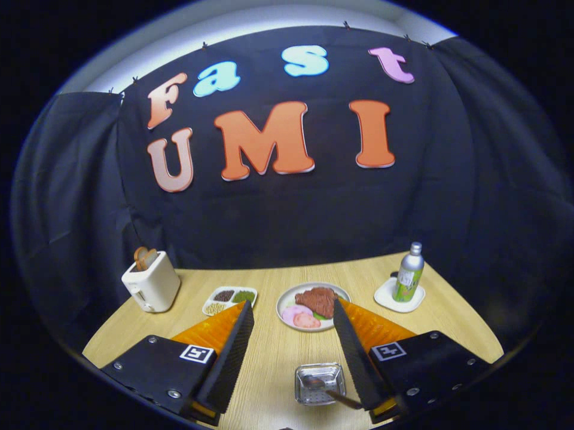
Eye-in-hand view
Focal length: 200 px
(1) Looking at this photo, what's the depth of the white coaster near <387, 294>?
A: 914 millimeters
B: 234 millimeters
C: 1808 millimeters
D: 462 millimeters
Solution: D
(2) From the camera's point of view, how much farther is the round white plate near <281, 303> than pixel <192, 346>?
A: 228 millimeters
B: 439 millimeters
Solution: B
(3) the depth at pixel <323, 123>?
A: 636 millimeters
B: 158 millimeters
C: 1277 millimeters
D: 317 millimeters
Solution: A
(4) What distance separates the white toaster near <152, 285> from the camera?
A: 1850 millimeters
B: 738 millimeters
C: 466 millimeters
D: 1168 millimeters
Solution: C
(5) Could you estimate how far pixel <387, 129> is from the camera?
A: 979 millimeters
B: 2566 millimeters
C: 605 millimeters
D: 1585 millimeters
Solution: C
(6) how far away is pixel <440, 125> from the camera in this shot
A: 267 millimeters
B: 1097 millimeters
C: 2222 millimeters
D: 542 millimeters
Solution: D
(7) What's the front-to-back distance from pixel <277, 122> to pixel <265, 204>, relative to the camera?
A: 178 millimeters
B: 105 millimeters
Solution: B
